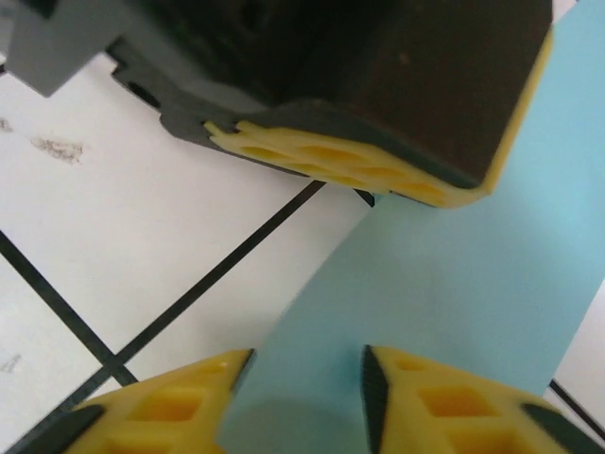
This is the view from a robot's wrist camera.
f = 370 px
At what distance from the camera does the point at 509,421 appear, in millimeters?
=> The camera is 59 millimeters from the point at 509,421.
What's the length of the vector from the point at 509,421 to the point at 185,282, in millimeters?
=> The distance is about 93 millimeters.
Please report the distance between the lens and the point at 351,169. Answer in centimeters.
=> Close to 7.4 centimeters.
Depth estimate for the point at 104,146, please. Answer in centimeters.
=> The point at 104,146 sits about 12.5 centimeters away.
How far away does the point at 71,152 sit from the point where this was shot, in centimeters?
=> Roughly 12.2 centimeters from the viewpoint.
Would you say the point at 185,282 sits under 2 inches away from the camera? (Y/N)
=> N
